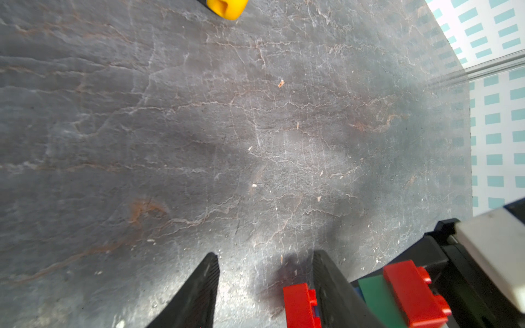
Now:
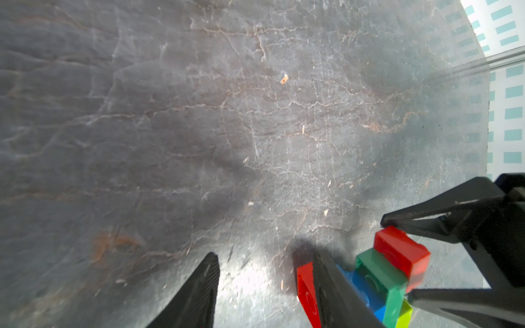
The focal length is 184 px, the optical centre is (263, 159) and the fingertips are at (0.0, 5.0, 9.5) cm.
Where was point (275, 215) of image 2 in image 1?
[274, 197]
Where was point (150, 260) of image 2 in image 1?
[174, 225]
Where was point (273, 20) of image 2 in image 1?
[271, 36]
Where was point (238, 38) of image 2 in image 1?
[243, 50]
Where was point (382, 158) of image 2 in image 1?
[368, 154]
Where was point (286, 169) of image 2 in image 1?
[283, 158]
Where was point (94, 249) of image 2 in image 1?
[132, 212]
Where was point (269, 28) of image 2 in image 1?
[268, 42]
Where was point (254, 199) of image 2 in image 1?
[257, 182]
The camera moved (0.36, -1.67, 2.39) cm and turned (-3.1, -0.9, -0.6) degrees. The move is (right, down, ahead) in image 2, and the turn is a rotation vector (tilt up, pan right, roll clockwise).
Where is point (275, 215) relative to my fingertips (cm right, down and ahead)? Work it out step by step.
Match in image 1: (274, 197)
Lens distortion: small
Corrected for the turn = (274, 197) rotated by (3.1, 0.9, 0.6) degrees = (276, 187)
Parallax in y = 187 - 215 = -28 px
Pixels from centre = 187 - 159 = 28 px
Depth = (focal length * move down - pixels from centre * move ahead) / parallax = (184 * (-1.67) - 28 * 2.39) / (-28) = (-307.28 - 66.92) / (-28) = -374.2 / (-28) = 13.4 cm
Right of the camera: about 0.8 cm
Down from the camera: about 3.8 cm
From the fingertips = (right, down, depth) - fingertips = (0.8, 3.8, 13.4) - (0.0, 5.0, 9.5) = (0.8, -1.2, 3.9) cm
Between the fingers? no
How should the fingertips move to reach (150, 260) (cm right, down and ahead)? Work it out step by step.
Match in image 1: (174, 225)
Lens distortion: small
Corrected for the turn = (174, 225) rotated by (3.1, 0.9, 0.6) degrees = (178, 213)
Parallax in y = 213 - 260 = -47 px
Pixels from centre = 213 - 159 = 54 px
Depth = (focal length * move down - pixels from centre * move ahead) / parallax = (184 * (-1.67) - 54 * 2.39) / (-47) = (-307.28 - 129.06) / (-47) = -436.34 / (-47) = 9.3 cm
Right of the camera: about -5.7 cm
Down from the camera: about 4.8 cm
From the fingertips = (right, down, depth) - fingertips = (-5.7, 4.8, 9.3) - (0.0, 5.0, 9.5) = (-5.7, -0.2, -0.2) cm
Between the fingers? no
